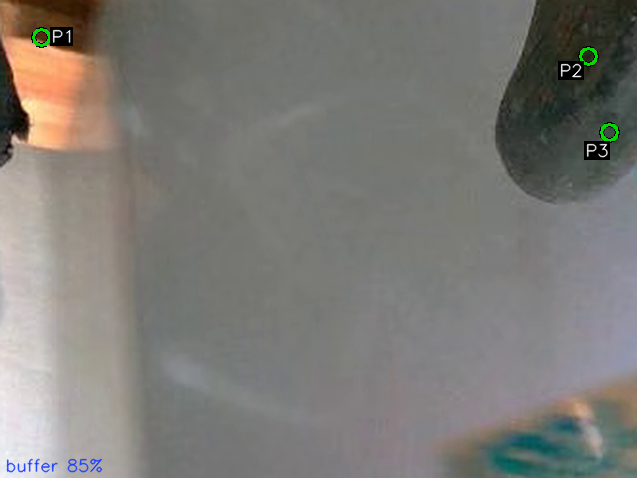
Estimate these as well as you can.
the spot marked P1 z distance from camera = 0.837m
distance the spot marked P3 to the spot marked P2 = 0.010m
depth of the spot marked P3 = 0.077m
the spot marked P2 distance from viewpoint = 0.071m
